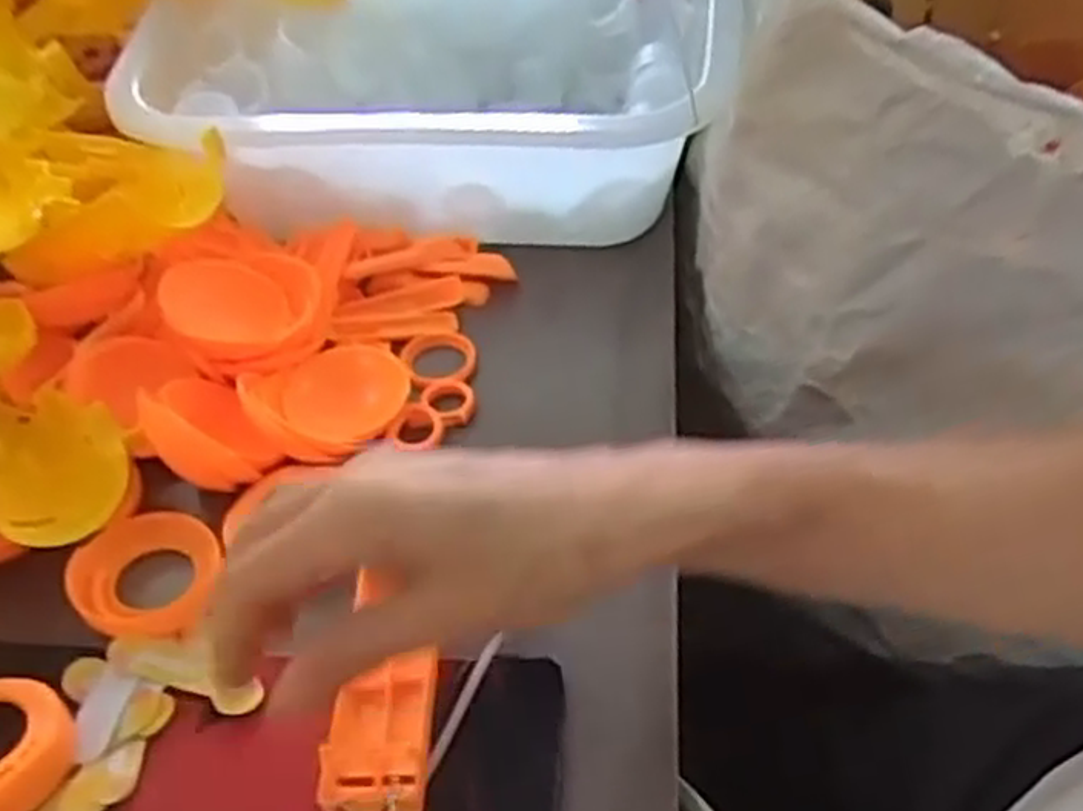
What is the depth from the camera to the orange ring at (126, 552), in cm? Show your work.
Opposite edges: (65, 569), (221, 569)
Actual size across the view ≈ 6.3 cm
Size in pixels = 221 - 65 = 156 px
Focal length ≈ 1070 px
Depth = focal length * actual size / size in pixels = 1070 * 6.3 / 156 = 43.2 cm
